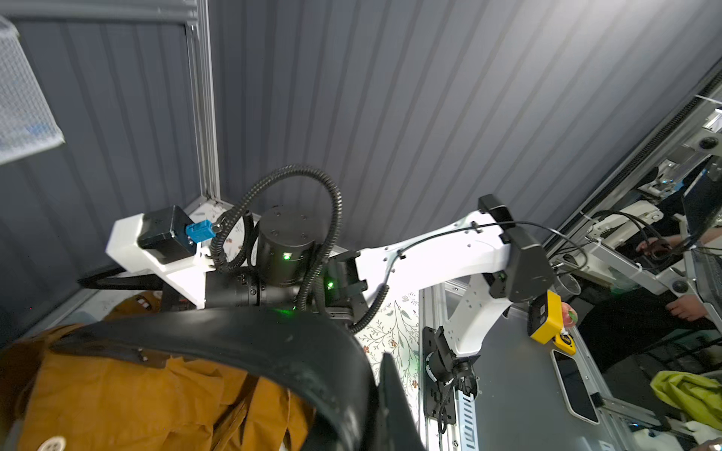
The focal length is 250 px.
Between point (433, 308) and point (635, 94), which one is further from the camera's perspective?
point (433, 308)

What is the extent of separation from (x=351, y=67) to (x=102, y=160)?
0.516m

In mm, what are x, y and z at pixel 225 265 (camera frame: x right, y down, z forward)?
(-129, 36, 241)

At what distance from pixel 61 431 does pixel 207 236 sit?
186 millimetres

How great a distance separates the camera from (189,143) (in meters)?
0.664

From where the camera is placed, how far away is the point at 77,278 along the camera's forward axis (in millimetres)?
493

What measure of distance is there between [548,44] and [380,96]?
0.336 metres

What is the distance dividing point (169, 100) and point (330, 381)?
712 millimetres

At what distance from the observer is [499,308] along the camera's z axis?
0.373 metres

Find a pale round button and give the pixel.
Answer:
[52, 444]

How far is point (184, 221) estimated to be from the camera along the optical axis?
194 mm

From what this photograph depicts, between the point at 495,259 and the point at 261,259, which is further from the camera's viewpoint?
the point at 495,259

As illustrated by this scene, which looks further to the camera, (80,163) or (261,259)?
(80,163)

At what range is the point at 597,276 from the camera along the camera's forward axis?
3.677 ft

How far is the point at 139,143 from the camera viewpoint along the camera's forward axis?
528mm

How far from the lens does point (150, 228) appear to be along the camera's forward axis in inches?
6.92

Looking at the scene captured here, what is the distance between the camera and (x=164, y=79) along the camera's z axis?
534mm

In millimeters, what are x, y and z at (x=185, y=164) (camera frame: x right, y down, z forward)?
(-470, -154, 678)
